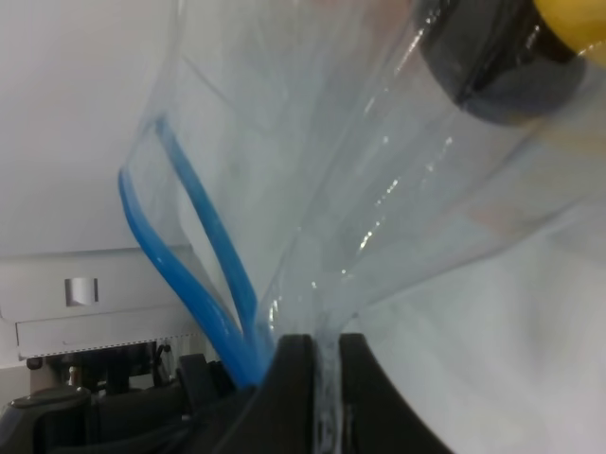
Between the surface at (126, 19) and the surface at (77, 248), the one closer to the camera is the surface at (126, 19).
Seen from the camera, the surface at (471, 335) lies at a depth of 24 cm.
From the camera's viewpoint, the farther of the surface at (514, 288) and the surface at (603, 314) is the surface at (514, 288).
Comparing how far the surface at (533, 311) and the surface at (132, 284) are from the camera, the nearer is the surface at (533, 311).
